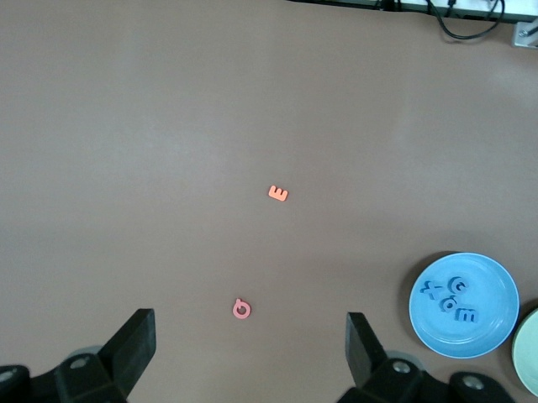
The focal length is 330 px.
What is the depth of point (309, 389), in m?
0.628
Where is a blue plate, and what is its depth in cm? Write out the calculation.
Pixel: (483, 331)
Endpoints: (408, 305), (519, 305)
Apparent size = 519 − 408 = 111 px
Actual size ≈ 19.8 cm
Distance from the camera = focal length × actual size / apparent size = 330 × 19.8 / 111 = 58.9 cm
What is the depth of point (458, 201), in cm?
60.0
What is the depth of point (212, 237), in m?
0.614
